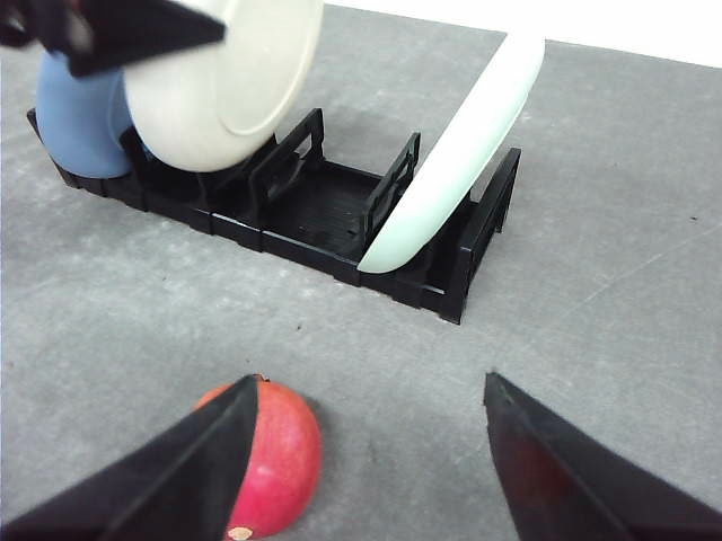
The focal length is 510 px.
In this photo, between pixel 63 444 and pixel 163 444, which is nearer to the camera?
pixel 163 444

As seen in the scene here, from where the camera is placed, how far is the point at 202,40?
268mm

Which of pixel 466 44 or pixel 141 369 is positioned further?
pixel 466 44

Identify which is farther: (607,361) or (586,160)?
(586,160)

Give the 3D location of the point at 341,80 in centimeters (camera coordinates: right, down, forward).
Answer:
(-3.5, -22.3, 60.3)

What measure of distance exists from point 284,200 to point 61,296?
0.626ft

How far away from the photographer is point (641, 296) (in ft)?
1.265

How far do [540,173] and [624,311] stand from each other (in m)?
0.164

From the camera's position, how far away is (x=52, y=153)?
1.280 feet

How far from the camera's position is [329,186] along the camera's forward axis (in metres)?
0.469

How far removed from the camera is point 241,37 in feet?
0.961

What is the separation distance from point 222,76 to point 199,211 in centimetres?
15.9

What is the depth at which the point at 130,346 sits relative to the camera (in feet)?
1.209

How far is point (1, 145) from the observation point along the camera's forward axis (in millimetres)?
534

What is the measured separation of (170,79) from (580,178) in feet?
1.194

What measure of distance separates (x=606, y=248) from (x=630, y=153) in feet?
0.453

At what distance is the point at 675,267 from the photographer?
0.404m

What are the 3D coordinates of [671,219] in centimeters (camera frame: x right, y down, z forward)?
(25.7, -4.3, 43.8)

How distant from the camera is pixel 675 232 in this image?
1.405 ft

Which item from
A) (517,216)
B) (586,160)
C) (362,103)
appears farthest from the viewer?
(362,103)

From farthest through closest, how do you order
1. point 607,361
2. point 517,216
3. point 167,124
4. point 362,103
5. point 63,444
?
1. point 362,103
2. point 517,216
3. point 607,361
4. point 63,444
5. point 167,124

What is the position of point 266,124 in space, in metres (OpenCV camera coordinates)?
(-0.070, -0.098, 0.345)

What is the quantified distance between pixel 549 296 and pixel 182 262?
294mm
